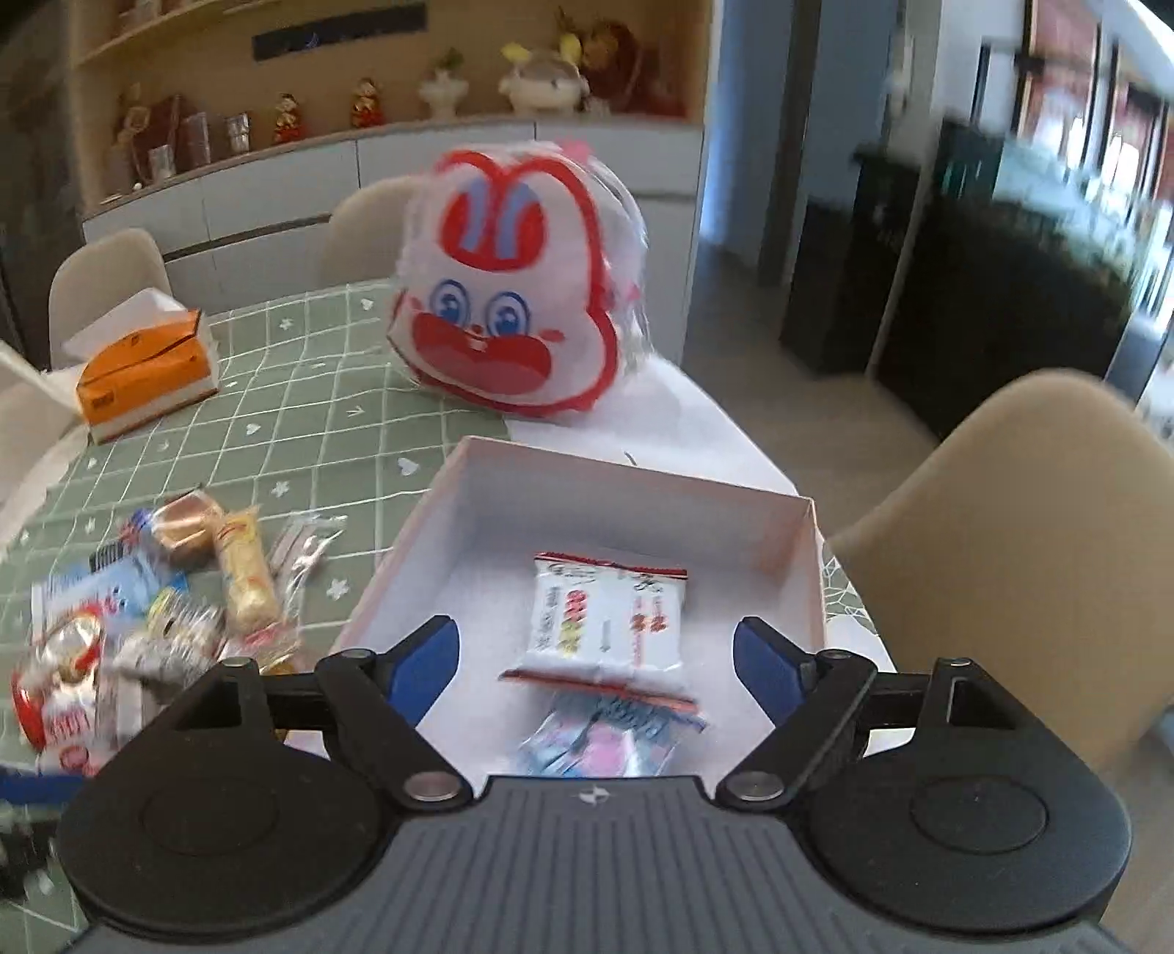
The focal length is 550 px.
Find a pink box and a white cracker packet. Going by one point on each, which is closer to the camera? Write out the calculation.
Pink box: at (795, 557), depth ≈ 28.9 cm
White cracker packet: at (604, 616), depth ≈ 25.9 cm
Compare the depths: 25.9 < 28.9
Answer: white cracker packet
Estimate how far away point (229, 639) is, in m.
0.239
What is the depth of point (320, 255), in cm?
78.2
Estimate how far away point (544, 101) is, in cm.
108.3
